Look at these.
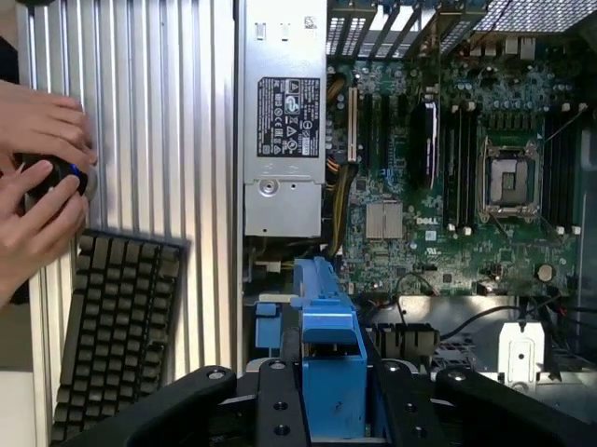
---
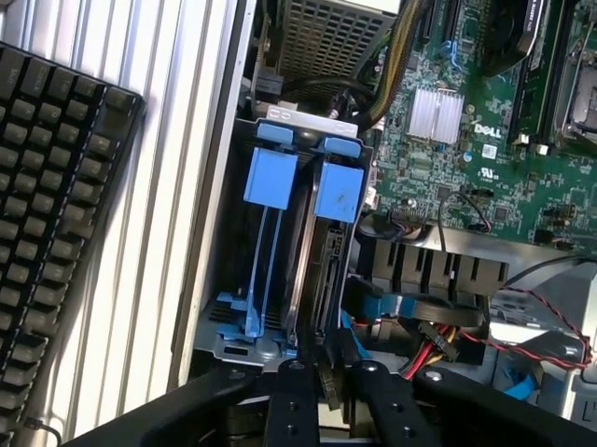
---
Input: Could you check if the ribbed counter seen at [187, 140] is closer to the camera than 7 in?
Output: No
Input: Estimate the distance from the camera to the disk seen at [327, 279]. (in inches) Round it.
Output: 7 in
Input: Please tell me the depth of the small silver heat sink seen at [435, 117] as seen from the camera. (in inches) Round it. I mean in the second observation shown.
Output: 12 in
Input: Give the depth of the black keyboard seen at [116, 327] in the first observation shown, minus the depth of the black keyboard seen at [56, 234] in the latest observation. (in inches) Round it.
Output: 6 in
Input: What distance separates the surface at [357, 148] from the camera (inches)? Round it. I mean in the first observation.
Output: 17 in
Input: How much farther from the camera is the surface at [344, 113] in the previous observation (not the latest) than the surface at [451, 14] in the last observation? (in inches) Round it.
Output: 5 in
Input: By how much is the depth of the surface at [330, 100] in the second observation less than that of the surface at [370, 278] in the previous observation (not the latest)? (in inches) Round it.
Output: 6 in
